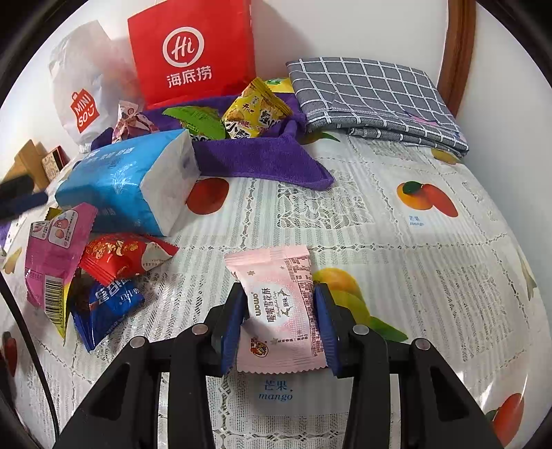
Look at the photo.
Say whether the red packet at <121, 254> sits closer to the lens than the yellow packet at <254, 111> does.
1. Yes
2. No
1

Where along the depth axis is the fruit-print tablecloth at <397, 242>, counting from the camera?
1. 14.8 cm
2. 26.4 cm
1

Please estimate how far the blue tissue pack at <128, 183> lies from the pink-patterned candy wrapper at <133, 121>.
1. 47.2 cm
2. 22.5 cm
2

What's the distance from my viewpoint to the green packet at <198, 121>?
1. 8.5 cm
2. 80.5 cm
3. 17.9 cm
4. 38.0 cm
3

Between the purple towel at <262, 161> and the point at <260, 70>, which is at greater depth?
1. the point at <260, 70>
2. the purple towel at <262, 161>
1

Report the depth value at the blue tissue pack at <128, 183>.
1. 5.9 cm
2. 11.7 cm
2

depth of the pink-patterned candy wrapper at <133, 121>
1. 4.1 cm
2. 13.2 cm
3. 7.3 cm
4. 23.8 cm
4

